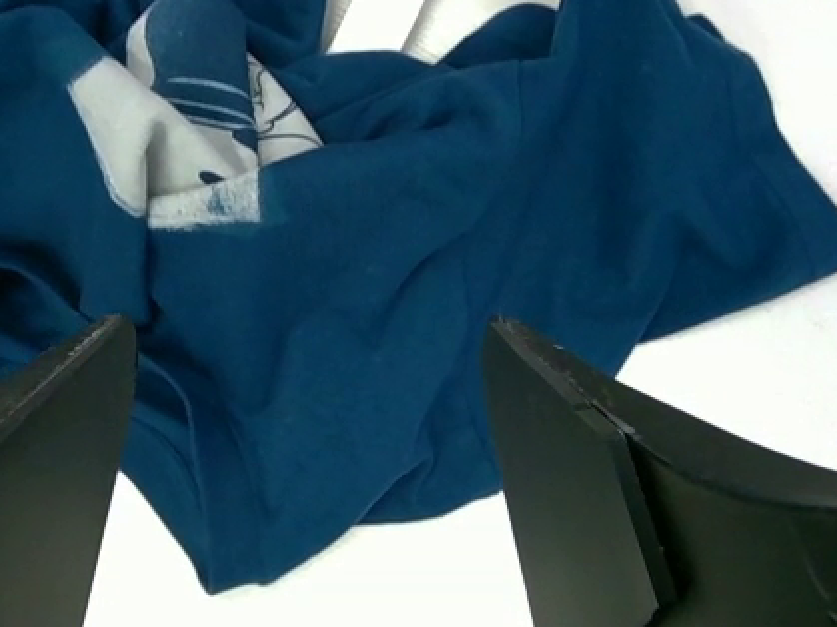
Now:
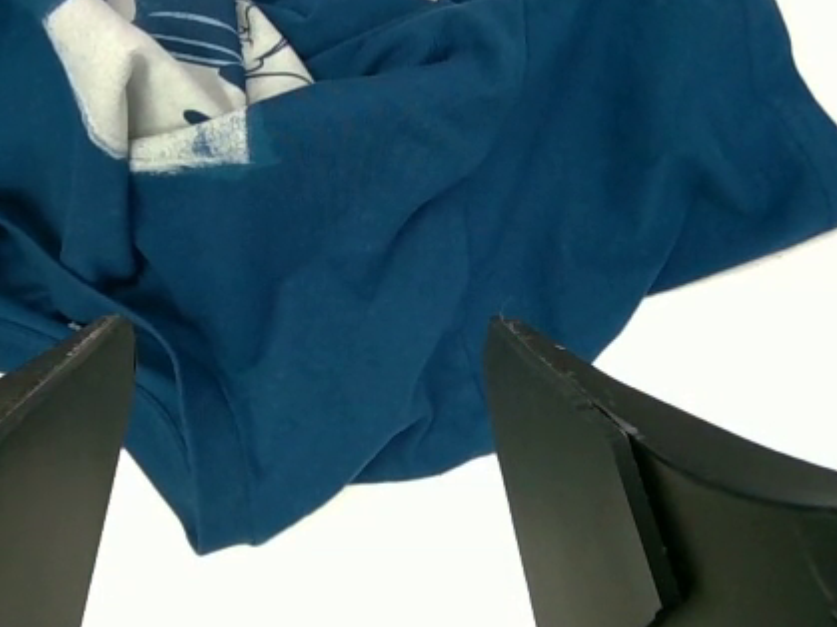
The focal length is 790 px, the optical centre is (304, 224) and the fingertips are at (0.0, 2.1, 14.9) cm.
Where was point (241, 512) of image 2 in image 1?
[250, 553]
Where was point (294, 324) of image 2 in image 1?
[302, 371]
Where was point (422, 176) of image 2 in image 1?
[423, 232]
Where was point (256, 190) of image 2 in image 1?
[266, 245]
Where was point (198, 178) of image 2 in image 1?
[212, 234]
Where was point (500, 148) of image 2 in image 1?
[497, 205]
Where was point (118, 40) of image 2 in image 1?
[139, 107]
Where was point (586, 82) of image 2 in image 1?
[578, 142]
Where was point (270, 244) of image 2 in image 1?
[279, 296]
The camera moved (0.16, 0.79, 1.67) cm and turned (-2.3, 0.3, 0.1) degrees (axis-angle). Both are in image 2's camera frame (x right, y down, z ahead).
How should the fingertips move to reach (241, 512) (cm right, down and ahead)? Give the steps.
Match in image 1: (250, 553)
Lens distortion: small
Corrected for the turn = (250, 553) rotated by (2.3, -0.3, -0.1) degrees = (247, 517)
Shift in x = 247 − 241 = 6 px, too small to triangulate
Depth ≈ 30.6 cm
Right of the camera = (x − centre x) × depth ÷ focal length = (241 − 304) × 30.6 ÷ 790 = -2.4 cm
Down from the camera = (y − centre y) × depth ÷ focal length = (512 − 224) × 30.6 ÷ 790 = 11.2 cm
Offset = (right, down, depth) − fingertips = (-2.4, 11.2, 30.6) − (0.0, 2.1, 14.9) = (-2.4, 9.1, 15.7) cm
If I closed now, would that point be between the fingertips? no
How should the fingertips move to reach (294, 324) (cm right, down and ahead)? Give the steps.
Match in image 1: (302, 371)
Lens distortion: small
Corrected for the turn = (302, 371) rotated by (2.3, -0.3, -0.1) degrees = (298, 338)
Shift in y = 338 − 324 = 14 px
Pixels from centre = 338 − 224 = 114 px
Depth = (focal length × move down − pixels from centre × move ahead) ÷ shift = (790 × 0.79 − 114 × 1.67) ÷ 14 = (624.1 − 190.38) ÷ 14 = 433.72 ÷ 14 = 31.0 cm
Right of the camera = (x − centre x) × depth ÷ focal length = (294 − 304) × 31.0 ÷ 790 = -0.4 cm
Down from the camera = (y − centre y) × depth ÷ focal length = (324 − 224) × 31.0 ÷ 790 = 3.9 cm
Offset = (right, down, depth) − fingertips = (-0.4, 3.9, 31.0) − (0.0, 2.1, 14.9) = (-0.4, 1.8, 16.1) cm
If I closed now, would that point be between the fingertips? no
